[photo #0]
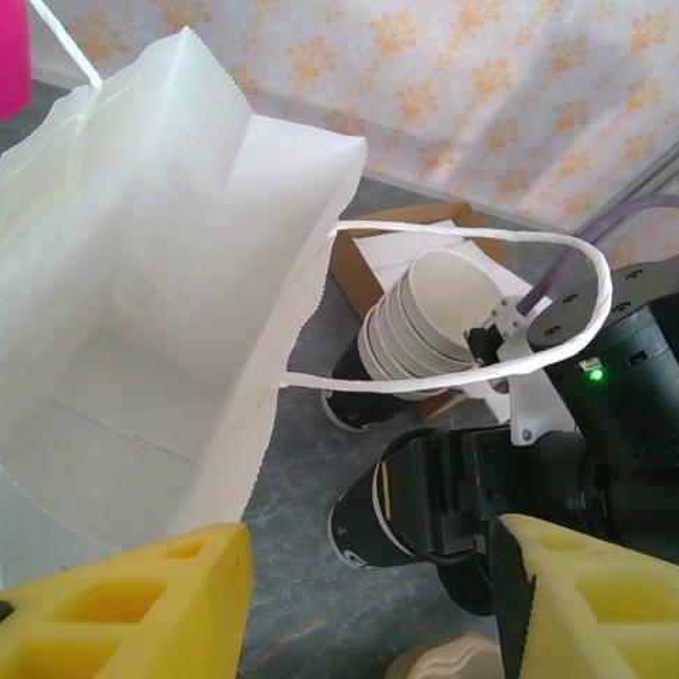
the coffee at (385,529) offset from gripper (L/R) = right 9 mm
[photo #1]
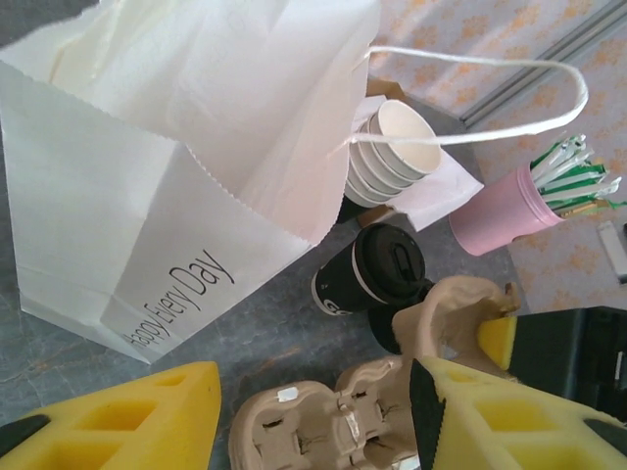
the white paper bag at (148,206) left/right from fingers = left 67 mm
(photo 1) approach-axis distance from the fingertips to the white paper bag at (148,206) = 74 mm
